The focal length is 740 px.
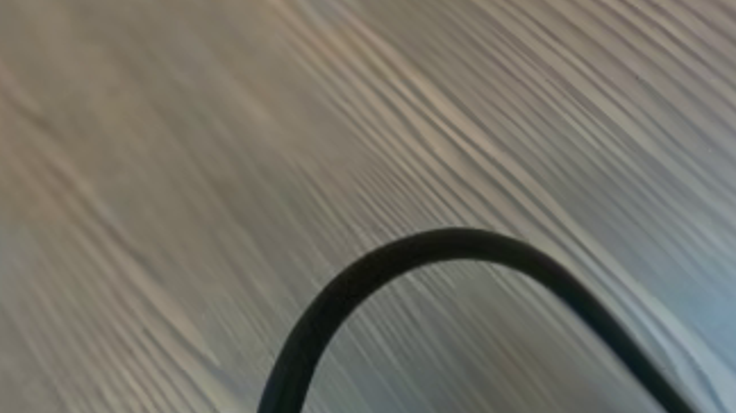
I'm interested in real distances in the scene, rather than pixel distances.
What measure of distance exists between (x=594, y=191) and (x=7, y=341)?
30.3 cm

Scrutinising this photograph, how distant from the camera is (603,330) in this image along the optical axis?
31.1 centimetres

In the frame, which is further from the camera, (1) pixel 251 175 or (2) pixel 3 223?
(2) pixel 3 223

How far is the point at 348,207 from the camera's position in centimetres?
34.7

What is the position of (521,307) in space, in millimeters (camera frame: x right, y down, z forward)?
(63, 42, 321)

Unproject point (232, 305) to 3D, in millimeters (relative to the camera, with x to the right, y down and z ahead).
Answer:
(-66, 47, 351)

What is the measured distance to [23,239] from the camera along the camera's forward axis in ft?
1.272

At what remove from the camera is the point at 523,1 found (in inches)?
13.72

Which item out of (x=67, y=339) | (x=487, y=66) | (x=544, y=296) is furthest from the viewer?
(x=67, y=339)

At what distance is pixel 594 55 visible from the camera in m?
0.336

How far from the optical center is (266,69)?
0.372m

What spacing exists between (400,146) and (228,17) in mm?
120

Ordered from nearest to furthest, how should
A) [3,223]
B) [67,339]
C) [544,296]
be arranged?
[544,296]
[67,339]
[3,223]

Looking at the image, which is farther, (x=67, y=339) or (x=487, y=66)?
(x=67, y=339)

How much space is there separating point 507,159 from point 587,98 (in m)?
0.042

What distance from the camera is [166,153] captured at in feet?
1.234

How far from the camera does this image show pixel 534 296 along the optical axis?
1.050 feet

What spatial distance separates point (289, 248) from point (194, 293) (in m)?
0.054

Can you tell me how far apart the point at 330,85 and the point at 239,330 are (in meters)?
0.127

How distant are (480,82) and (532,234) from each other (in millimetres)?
74

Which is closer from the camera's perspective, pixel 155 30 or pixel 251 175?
pixel 251 175

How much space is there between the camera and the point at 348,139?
354 millimetres

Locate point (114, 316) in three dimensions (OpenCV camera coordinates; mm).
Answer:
(-130, 56, 365)
